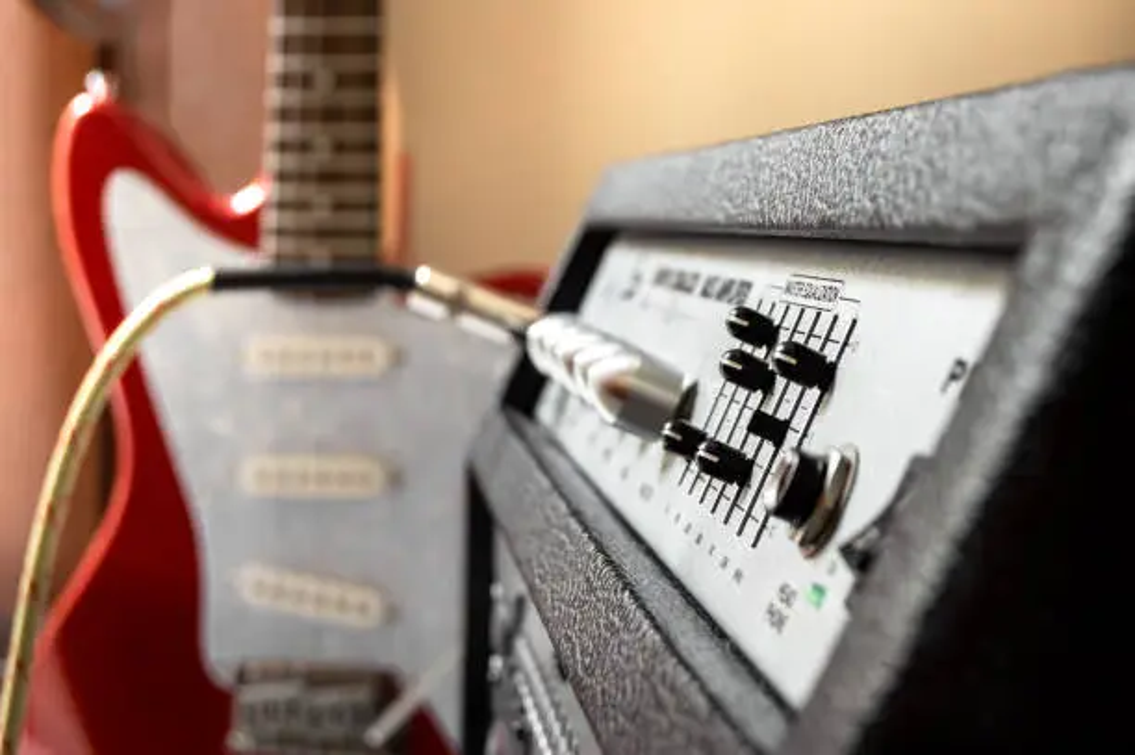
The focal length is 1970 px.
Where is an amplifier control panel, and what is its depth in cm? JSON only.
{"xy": [777, 418], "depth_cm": 52.5}
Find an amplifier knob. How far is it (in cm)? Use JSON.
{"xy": [811, 494], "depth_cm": 49.6}
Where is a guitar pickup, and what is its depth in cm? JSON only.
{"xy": [318, 357], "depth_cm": 92.4}
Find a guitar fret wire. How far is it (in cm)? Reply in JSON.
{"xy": [321, 62], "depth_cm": 94.3}
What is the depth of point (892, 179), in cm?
48.8
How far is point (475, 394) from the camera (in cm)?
91.8
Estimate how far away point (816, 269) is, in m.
0.53
